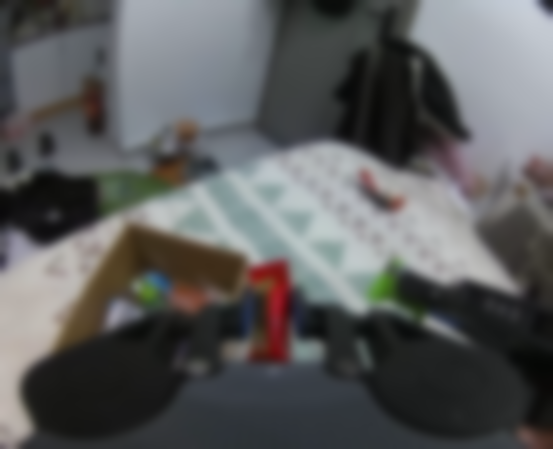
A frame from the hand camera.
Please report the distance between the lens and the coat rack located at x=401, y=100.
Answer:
55.6 cm
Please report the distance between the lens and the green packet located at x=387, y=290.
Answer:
16.7 cm
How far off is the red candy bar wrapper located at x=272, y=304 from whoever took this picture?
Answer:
13.2 cm
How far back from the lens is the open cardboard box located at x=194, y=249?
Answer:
26.1 cm
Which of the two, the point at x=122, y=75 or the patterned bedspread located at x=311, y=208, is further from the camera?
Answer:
The point at x=122, y=75
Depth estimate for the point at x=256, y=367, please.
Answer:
6.0 cm
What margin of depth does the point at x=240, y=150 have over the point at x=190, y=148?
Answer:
21.7 cm
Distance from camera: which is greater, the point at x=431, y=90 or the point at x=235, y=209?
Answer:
The point at x=431, y=90
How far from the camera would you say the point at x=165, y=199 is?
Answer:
41.4 cm
